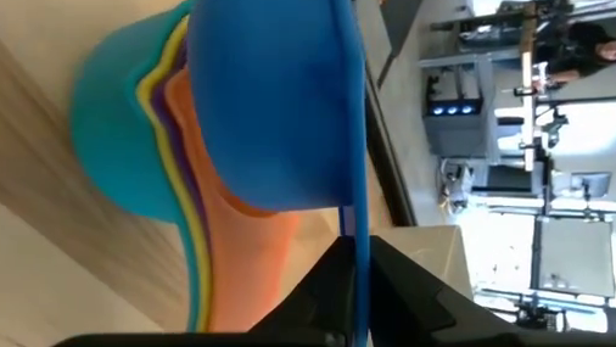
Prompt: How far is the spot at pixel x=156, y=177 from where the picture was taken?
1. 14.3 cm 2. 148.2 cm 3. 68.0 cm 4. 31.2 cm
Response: 1

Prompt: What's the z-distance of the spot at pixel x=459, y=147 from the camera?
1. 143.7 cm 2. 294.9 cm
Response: 2

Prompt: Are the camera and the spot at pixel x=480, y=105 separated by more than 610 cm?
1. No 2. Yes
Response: 1

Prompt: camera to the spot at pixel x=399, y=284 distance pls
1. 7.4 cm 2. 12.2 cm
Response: 1

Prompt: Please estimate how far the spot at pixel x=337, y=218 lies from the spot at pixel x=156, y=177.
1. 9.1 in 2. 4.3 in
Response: 1

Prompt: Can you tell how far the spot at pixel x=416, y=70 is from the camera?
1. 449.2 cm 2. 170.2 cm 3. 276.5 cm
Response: 3

